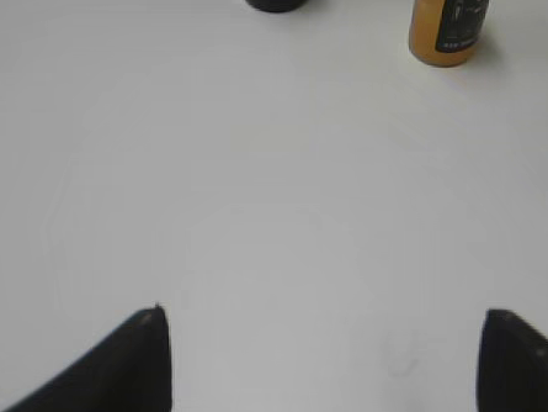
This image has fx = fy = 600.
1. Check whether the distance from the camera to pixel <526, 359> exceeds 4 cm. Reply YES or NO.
YES
